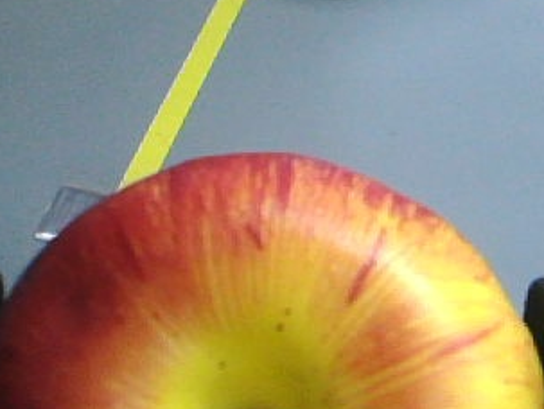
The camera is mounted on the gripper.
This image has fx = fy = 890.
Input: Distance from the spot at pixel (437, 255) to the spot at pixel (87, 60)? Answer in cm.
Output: approx. 166.9 cm
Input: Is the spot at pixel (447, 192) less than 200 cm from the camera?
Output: yep
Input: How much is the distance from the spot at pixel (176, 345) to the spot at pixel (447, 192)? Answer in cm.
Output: approx. 141.1 cm
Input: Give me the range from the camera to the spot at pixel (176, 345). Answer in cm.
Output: approx. 10.2 cm
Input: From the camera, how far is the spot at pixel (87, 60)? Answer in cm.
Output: approx. 170.6 cm
